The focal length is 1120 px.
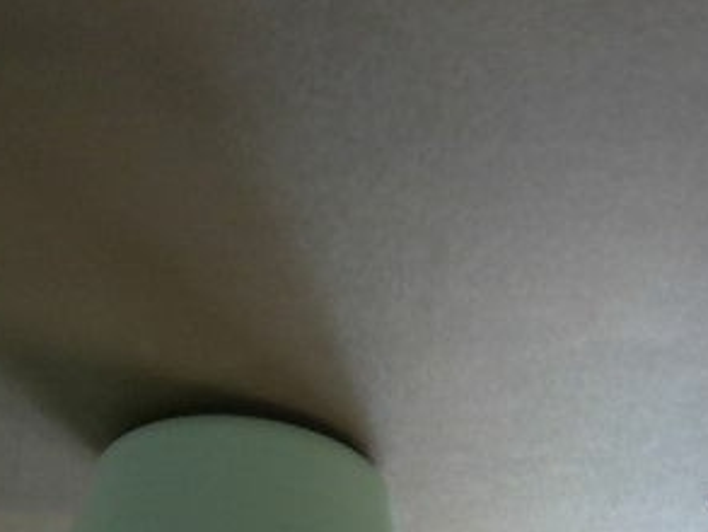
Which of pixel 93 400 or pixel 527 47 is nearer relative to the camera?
pixel 527 47

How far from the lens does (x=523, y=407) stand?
18.6cm

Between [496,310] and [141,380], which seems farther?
[141,380]

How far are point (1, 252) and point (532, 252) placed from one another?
7.6cm

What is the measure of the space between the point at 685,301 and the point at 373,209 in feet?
0.15

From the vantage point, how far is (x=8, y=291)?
16.9 centimetres

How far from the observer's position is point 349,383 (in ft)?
0.60

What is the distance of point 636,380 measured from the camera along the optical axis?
0.18m

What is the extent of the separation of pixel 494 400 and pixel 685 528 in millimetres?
61

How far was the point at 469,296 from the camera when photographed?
0.529 feet

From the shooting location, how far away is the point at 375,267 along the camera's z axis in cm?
15.7

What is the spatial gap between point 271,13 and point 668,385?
0.09m

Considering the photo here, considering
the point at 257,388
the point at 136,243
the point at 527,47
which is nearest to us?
the point at 527,47

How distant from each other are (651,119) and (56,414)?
0.12 metres

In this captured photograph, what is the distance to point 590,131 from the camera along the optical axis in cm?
13.2

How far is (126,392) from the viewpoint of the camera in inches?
7.58

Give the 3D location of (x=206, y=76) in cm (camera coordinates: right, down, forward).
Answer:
(-1.7, -2.2, 12.9)

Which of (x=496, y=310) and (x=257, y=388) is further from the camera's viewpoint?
(x=257, y=388)

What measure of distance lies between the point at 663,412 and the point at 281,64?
0.09m

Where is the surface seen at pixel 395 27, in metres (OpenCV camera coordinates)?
(0.004, -0.026, 0.121)

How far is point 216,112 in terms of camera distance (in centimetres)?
13.4

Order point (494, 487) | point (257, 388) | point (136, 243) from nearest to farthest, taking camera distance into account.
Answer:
1. point (136, 243)
2. point (257, 388)
3. point (494, 487)

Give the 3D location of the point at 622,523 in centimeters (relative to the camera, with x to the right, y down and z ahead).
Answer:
(5.2, 5.0, 21.9)
